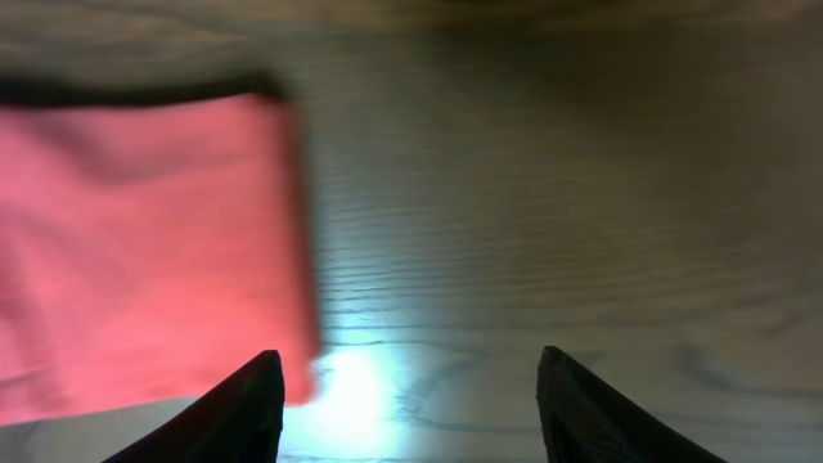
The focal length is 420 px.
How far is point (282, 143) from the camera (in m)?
0.22
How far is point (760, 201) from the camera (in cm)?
23.4
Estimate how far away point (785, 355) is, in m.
0.26
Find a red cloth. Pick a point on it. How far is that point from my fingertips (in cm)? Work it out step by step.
Where the fingertips would meet: pixel (406, 383), depth ≈ 9.5 cm
Red cloth: pixel (156, 272), depth ≈ 22.6 cm
Ahead = object depth − fingertip depth = 22.6 − 9.5 = 13.1 cm
Right of the fingertips ≈ -13.7 cm
Down from the fingertips ≈ -1.2 cm
Straight-line distance = √(ahead² + right² + down²) = √(13.1² + (-13.7)² + (-1.2)²) = 19.0 cm
